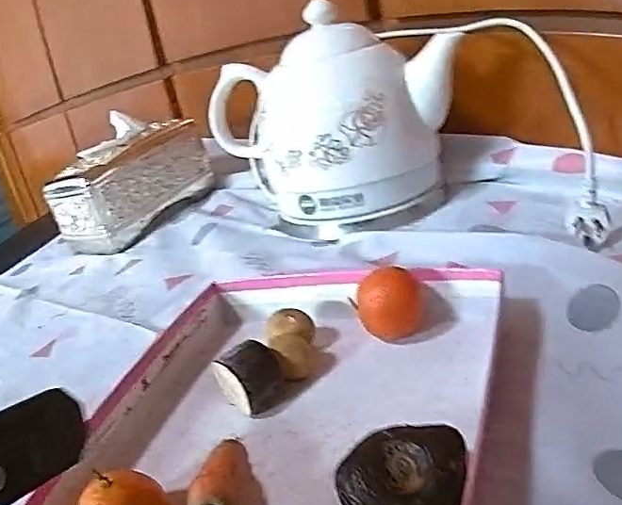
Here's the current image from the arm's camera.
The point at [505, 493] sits 0.198 metres from the camera.
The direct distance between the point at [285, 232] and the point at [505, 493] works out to 0.346 metres.
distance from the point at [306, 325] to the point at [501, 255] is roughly 0.132 metres
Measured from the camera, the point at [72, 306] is 0.503 metres away.
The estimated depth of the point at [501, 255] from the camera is 0.351 metres.
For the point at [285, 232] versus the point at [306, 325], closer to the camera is the point at [306, 325].
